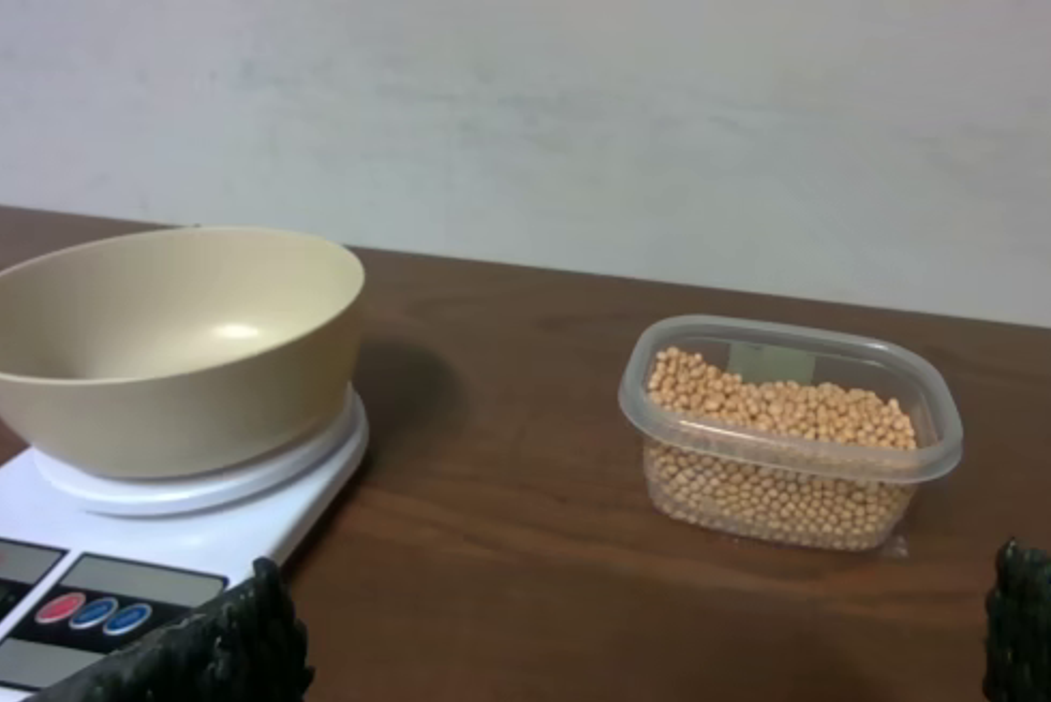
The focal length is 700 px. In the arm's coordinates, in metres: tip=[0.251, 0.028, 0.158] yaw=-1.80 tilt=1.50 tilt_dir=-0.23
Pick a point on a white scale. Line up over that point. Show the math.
White scale: pixel (89, 557)
Where the gripper would land: below the image
Error right in the image ≈ -0.216 m
Error up in the image ≈ 0.147 m
Image right, in the arm's axes = (cos(yaw), sin(yaw)) = (cos(-1.80), sin(-1.80)) = (-0.227, -0.974)
Image up, in the arm's axes = (-sin(yaw), cos(yaw)) = (0.974, -0.227)
Move = error right × image right + error up × image up = -0.216 × (-0.227, -0.974) + 0.147 × (0.974, -0.227) = (0.192, 0.177) m
Goal = tip + move = (0.251, 0.028) + (0.192, 0.177) = (0.443, 0.205) m
Length of the move = √(0.192² + 0.177²) = 0.261 m
Lined up already (within 0.02 m)? 0.261 ≥ 0.02, so no
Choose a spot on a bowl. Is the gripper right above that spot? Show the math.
Bowl: pixel (155, 346)
Where the gripper would land: below the image
Error right in the image ≈ -0.254 m
Error up in the image ≈ 0.271 m
Image right, in the arm's axes = (cos(yaw), sin(yaw)) = (cos(-1.80), sin(-1.80)) = (-0.227, -0.974)
Image up, in the arm's axes = (-sin(yaw), cos(yaw)) = (0.974, -0.227)
Move = error right × image right + error up × image up = -0.254 × (-0.227, -0.974) + 0.271 × (0.974, -0.227) = (0.322, 0.186) m
Goal = tip + move = (0.251, 0.028) + (0.322, 0.186) = (0.573, 0.214) m
Length of the move = √(0.322² + 0.186²) = 0.372 m
Lined up (within 0.02 m)? 0.372 ≥ 0.02, so no
